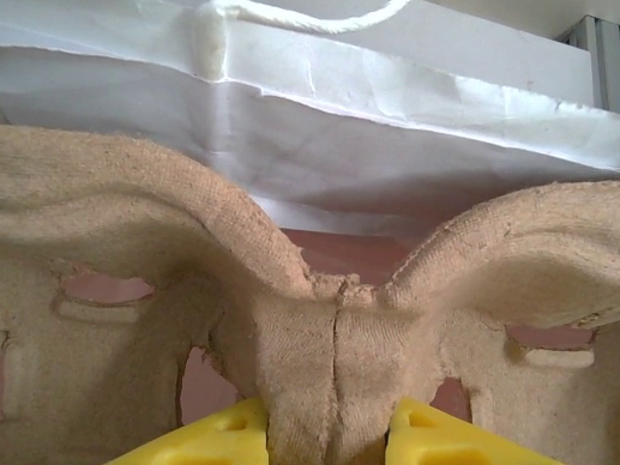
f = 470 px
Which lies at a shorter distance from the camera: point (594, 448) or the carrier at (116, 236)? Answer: carrier at (116, 236)
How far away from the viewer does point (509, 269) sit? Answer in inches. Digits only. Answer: 3.2
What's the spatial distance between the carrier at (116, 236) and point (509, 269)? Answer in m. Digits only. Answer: 0.069
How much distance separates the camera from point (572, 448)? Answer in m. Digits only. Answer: 0.105
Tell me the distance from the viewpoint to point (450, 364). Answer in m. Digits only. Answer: 0.102
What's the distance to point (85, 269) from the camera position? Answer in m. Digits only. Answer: 0.097
